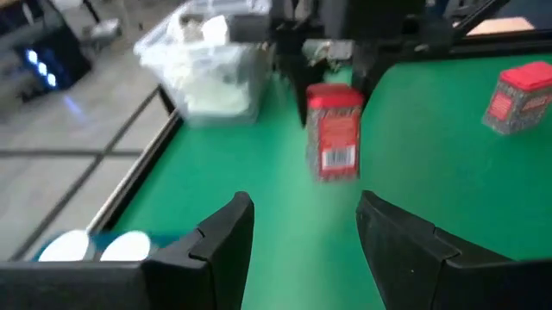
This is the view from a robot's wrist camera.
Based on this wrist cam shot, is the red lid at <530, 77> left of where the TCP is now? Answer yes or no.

no

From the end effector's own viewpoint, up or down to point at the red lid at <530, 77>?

up

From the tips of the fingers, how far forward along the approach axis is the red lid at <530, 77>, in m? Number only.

0.292

